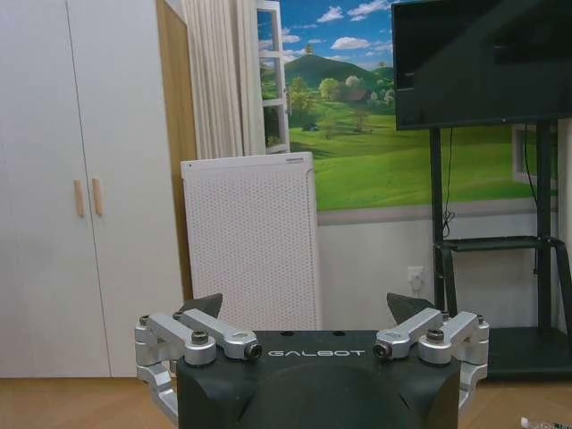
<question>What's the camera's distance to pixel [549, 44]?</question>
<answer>It's roughly 155.0 centimetres from the lens.</answer>
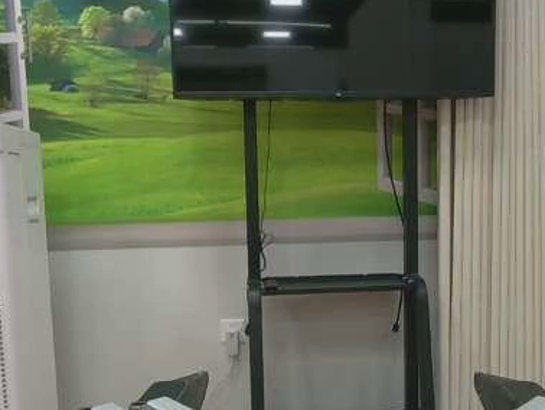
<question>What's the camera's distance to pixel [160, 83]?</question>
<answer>It's roughly 196.2 centimetres from the lens.</answer>
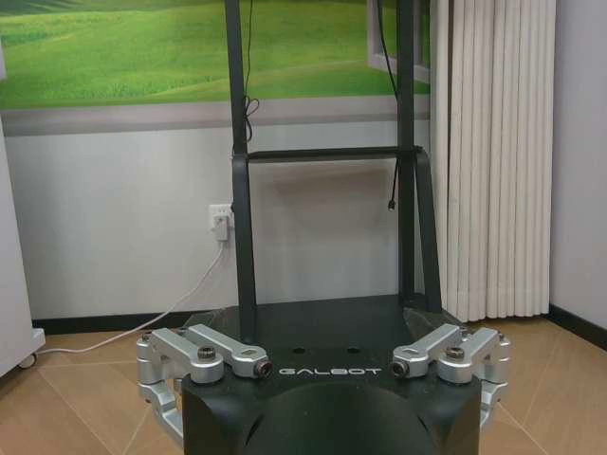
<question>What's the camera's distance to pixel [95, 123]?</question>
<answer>It's roughly 121.9 centimetres from the lens.</answer>
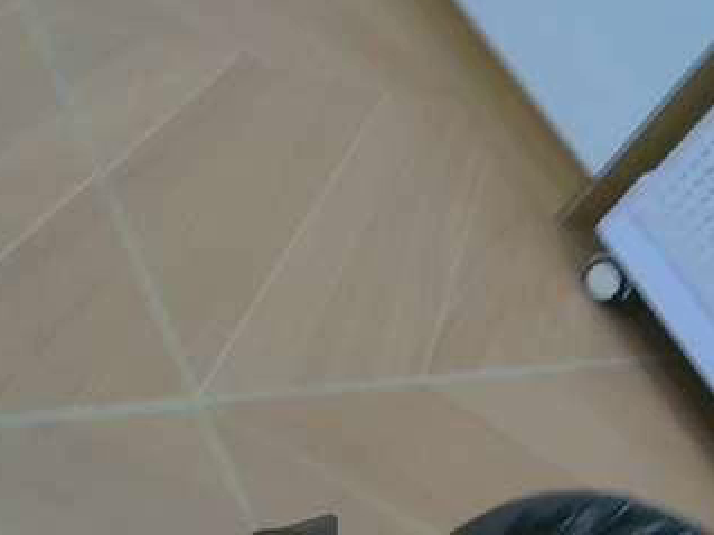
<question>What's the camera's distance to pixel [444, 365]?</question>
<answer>It's roughly 73.6 centimetres from the lens.</answer>
